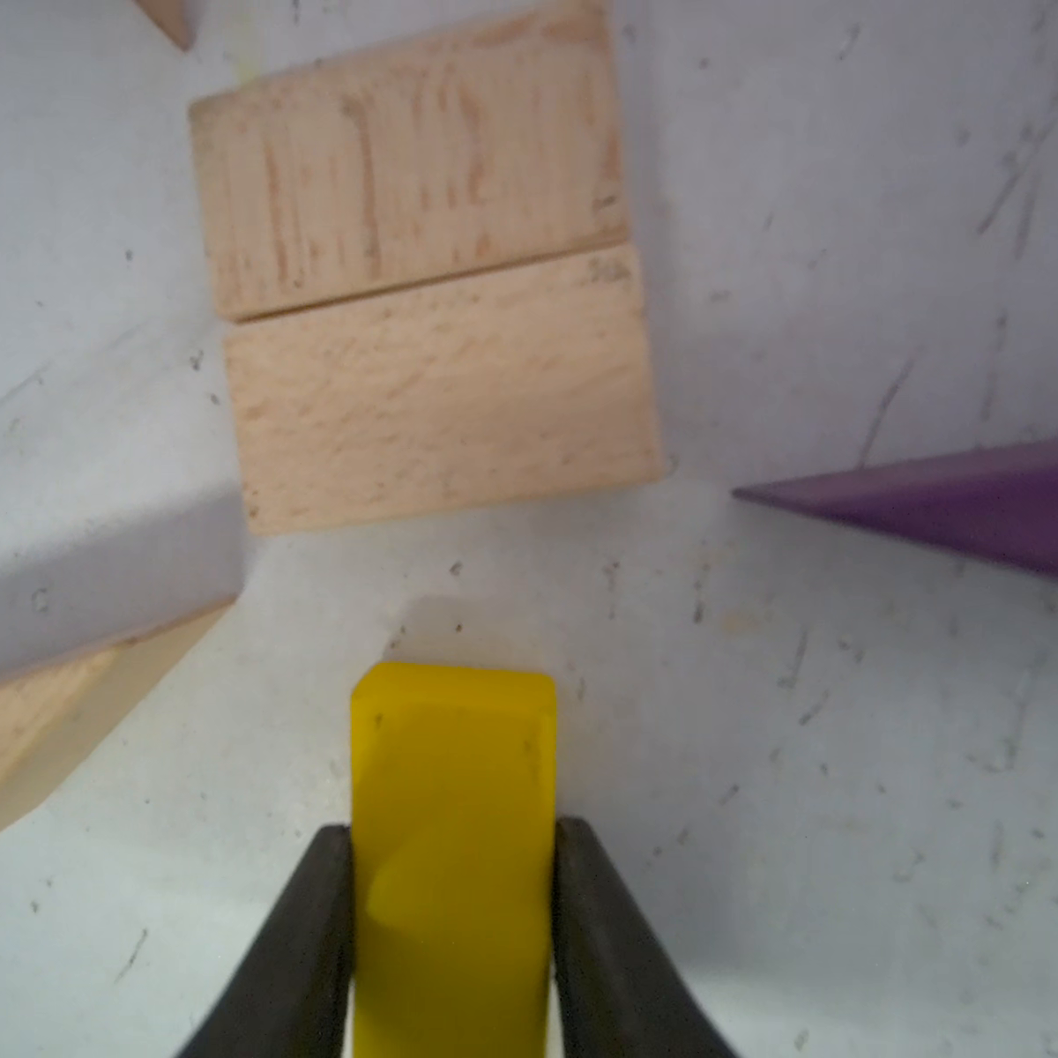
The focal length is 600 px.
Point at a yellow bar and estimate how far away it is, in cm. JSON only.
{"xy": [454, 733], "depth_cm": 8.4}
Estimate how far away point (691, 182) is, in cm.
8.8
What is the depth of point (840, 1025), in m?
0.093
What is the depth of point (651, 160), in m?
0.089
